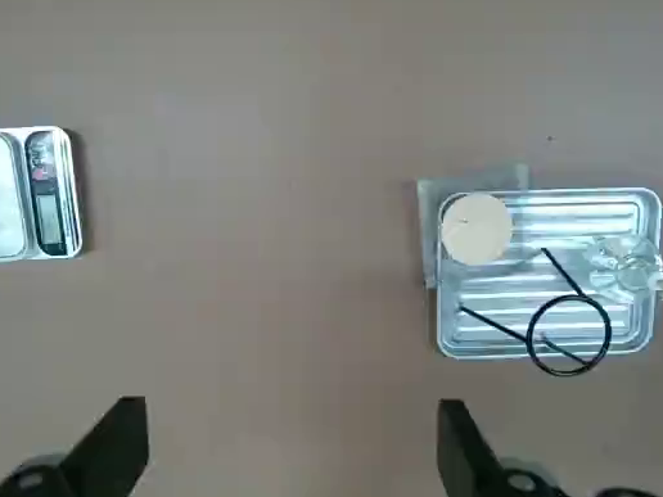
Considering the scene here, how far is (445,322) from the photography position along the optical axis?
0.59m

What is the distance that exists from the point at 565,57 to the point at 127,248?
0.54 metres

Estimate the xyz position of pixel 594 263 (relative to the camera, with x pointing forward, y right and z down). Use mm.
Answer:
(591, 310, 18)

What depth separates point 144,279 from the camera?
584 mm

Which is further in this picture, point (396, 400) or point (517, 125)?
point (396, 400)

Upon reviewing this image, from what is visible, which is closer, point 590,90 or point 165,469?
point 590,90

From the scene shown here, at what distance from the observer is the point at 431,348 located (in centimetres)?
60.6

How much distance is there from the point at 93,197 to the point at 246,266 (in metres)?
0.19

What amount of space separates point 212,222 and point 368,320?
0.22 m

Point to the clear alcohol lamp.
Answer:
[628, 269]

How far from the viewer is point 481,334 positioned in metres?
0.60

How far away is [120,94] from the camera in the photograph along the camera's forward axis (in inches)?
21.62

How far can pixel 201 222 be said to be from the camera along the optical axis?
22.64 inches

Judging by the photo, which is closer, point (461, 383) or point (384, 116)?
point (384, 116)

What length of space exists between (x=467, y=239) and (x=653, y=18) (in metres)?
0.32

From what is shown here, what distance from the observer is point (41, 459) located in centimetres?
61.8

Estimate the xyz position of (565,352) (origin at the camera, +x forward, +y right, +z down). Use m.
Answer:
(0.598, 0.280, 0.124)

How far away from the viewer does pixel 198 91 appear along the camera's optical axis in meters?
0.55
